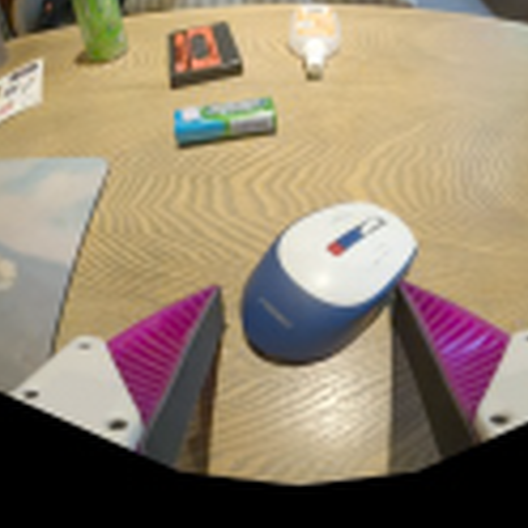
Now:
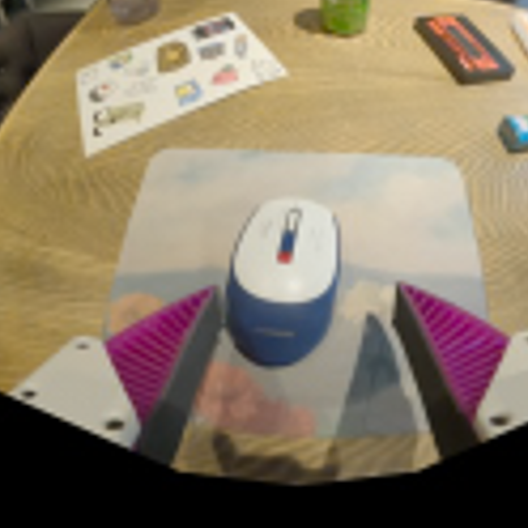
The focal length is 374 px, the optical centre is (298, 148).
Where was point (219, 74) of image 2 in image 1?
[4, 107]
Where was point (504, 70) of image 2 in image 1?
[227, 65]
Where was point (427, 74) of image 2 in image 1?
[147, 84]
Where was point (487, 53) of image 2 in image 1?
[217, 52]
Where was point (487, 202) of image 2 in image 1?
[119, 198]
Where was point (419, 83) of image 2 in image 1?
[132, 93]
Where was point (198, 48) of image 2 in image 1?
[5, 89]
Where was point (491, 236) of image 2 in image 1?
[104, 231]
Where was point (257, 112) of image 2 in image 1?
[6, 133]
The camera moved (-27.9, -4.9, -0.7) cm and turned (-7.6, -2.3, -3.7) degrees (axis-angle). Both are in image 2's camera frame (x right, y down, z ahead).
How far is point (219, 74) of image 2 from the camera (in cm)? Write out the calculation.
Match in image 1: (4, 107)
Lens distortion: too large to triangulate
Estimated depth ≈ 37.8 cm
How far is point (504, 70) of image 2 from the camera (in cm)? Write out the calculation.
Match in image 1: (227, 65)
Lens distortion: too large to triangulate
Estimated depth ≈ 36.2 cm
